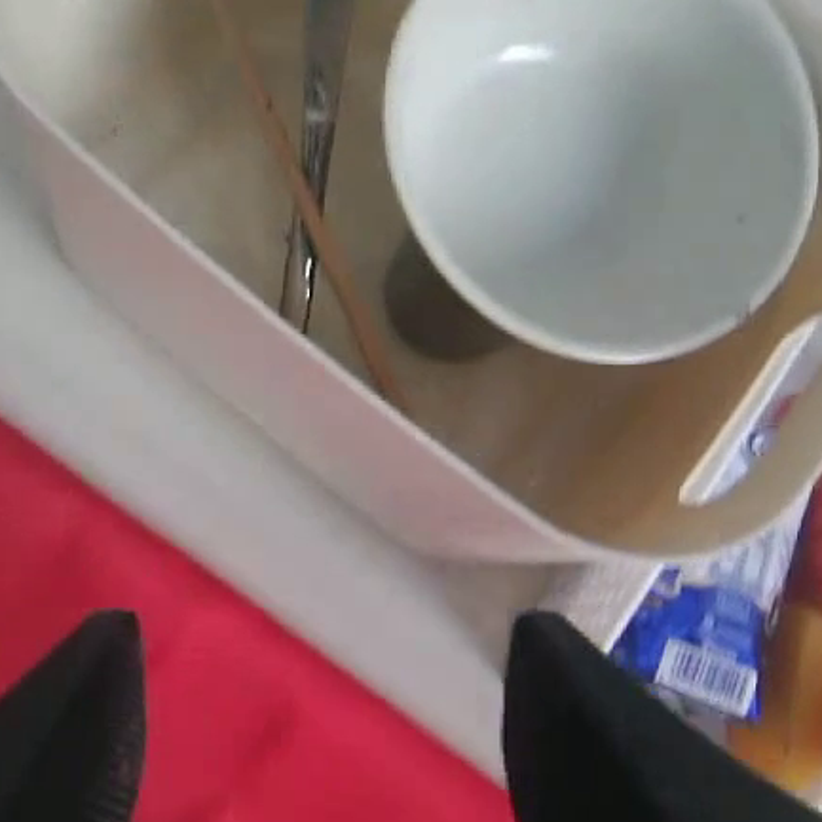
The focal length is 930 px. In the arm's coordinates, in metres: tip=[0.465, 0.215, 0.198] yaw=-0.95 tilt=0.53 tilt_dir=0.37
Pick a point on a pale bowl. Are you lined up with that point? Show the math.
Pale bowl: at (600, 171)
Where the gripper would land: (226, 603)
Offset right in the image: about 0.105 m
Offset up in the image: about 0.134 m
Image right, in the arm's axes = (cos(yaw), sin(yaw)) = (cos(-0.95), sin(-0.95)) = (0.582, -0.813)
Image up, in the arm's axes = (-sin(yaw), cos(yaw)) = (0.813, 0.582)
Move = offset right * image right + offset up * image up = 0.105 * (0.582, -0.813) + 0.134 * (0.813, 0.582) = (0.170, -0.007) m
New position = tip + move = (0.465, 0.215) + (0.170, -0.007) = (0.635, 0.208) m
Distance to move = sqrt(0.170^2 + (-0.007)^2) = 0.170 m
Lined up (within 0.02 m)? 0.170 >= 0.02, so no
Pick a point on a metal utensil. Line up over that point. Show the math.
Metal utensil: at (321, 57)
Where the gripper would land: (226, 603)
Offset right in the image: about 0.022 m
Offset up in the image: about 0.175 m
Image right, in the arm's axes = (cos(yaw), sin(yaw)) = (cos(-0.95), sin(-0.95)) = (0.582, -0.813)
Image up, in the arm's axes = (-sin(yaw), cos(yaw)) = (0.813, 0.582)
Move = offset right * image right + offset up * image up = 0.022 * (0.582, -0.813) + 0.175 * (0.813, 0.582) = (0.155, 0.084) m
New position = tip + move = (0.465, 0.215) + (0.155, 0.084) = (0.620, 0.299) m
Distance to move = sqrt(0.155^2 + 0.084^2) = 0.176 m
Lined up before the move (within 0.02 m)? 0.176 >= 0.02, so no
